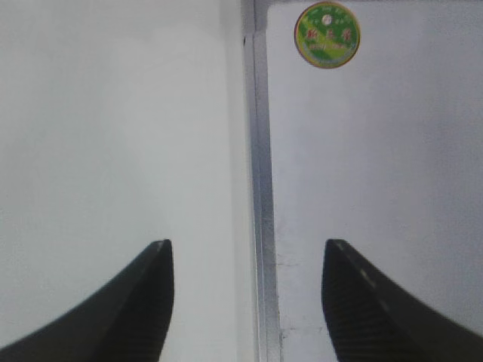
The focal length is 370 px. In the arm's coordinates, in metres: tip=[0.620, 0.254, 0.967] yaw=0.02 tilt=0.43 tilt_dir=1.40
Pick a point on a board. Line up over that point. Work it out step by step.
Board: pixel (113, 150)
Going straight down, the gripper lands at: (226, 219)
Offset right in the image ≈ -0.090 m
Offset up in the image ≈ 0.054 m
Image right, in the arm's axes = (cos(yaw), sin(yaw)) = (cos(0.02), sin(0.02)) = (1.000, 0.020)
Image up, in the arm's axes = (-sin(yaw), cos(yaw)) = (-0.020, 1.000)
Move = offset right × image right + offset up × image up = -0.090 × (1.000, 0.020) + 0.054 × (-0.020, 1.000) = (-0.091, 0.052) m
Goal = tip + move = (0.620, 0.254) + (-0.091, 0.052) = (0.529, 0.306) m
Distance to move = √((-0.091)² + 0.052²) = 0.105 m
Lined up before the move (within 0.02 m)? 0.105 ≥ 0.02, so no
